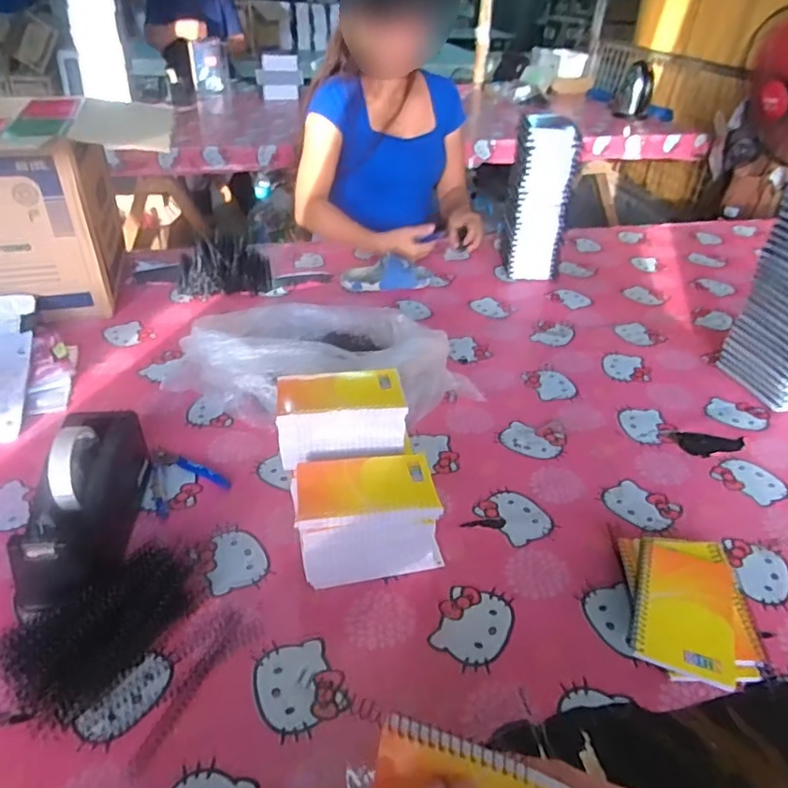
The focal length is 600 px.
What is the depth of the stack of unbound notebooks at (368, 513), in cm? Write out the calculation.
Edge pixels: (294, 512), (442, 512)
Actual span: about 14.9 cm
Span in pixels = 442 - 294 = 148 px
Distance = focal length * actual span / span in pixels = 600 * 14.9 / 148 = 60.4 cm
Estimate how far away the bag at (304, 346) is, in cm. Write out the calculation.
Edge pixels: (163, 386), (479, 391)
Actual span: about 44.8 cm
Span in pixels = sqrt((479 - 163)^2 + (391 - 386)^2) = 316 px
Distance = focal length * actual span / span in pixels = 600 * 44.8 / 316 = 85.1 cm
